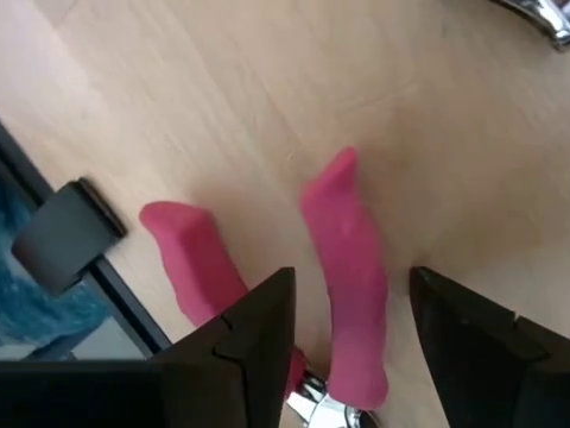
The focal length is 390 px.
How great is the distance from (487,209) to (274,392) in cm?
6.4

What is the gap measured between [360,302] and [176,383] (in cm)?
7.4

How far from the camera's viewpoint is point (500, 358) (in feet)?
0.198

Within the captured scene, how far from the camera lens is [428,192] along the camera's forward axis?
93 mm

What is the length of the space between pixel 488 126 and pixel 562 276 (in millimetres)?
42

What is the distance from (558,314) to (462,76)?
6.5cm

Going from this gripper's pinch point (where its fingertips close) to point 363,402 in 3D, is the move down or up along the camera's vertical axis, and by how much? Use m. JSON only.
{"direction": "down", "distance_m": 0.036}

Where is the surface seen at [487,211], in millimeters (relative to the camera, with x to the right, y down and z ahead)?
(49, -1, 89)

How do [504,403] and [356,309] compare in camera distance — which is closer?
[504,403]

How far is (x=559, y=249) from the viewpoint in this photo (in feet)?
0.281

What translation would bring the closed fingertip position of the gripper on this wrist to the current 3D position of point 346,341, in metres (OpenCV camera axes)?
(-0.002, 0.017, 0.000)

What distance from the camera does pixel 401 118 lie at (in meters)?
0.089

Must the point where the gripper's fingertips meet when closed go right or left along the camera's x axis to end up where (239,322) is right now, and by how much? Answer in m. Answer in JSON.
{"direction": "left", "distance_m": 0.028}

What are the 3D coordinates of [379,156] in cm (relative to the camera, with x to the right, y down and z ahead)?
(2.4, -1.4, 9.4)

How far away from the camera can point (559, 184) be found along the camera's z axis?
0.081 meters

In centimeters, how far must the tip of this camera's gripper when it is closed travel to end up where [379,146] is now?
3.9

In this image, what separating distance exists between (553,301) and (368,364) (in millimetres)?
52

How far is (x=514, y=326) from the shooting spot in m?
0.065

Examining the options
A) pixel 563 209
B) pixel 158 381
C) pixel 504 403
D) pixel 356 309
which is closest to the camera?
pixel 158 381

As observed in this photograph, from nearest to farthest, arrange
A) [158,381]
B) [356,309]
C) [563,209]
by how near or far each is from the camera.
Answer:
[158,381] → [563,209] → [356,309]

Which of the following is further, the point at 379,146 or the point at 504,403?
the point at 379,146

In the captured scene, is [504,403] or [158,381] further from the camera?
[504,403]

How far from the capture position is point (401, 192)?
0.313 feet

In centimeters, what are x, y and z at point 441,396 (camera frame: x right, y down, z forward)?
(3.6, 4.2, 8.5)

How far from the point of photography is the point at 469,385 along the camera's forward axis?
2.79 inches

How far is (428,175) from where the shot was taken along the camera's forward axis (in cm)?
9.2

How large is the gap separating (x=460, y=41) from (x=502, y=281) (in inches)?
2.34
